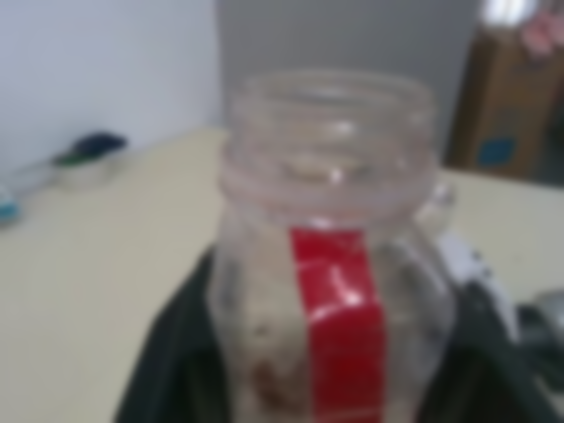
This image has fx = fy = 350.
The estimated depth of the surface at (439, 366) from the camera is 63 mm.
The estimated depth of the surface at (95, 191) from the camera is 545 mm.
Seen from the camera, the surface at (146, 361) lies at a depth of 59 mm.
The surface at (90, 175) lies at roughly 544 mm from the camera.
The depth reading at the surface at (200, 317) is 64 mm.
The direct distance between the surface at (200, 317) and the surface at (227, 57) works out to 876 mm.
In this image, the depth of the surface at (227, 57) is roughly 837 mm.
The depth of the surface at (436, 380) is 64 mm.
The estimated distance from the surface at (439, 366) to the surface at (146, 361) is 53 mm.
